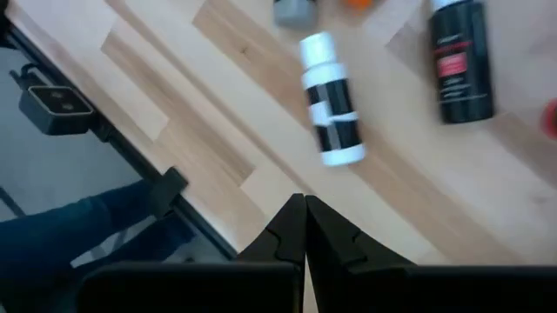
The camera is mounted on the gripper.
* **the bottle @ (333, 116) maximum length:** 98 mm.
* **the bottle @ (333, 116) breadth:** 30 mm.
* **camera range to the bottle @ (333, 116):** 205 mm.
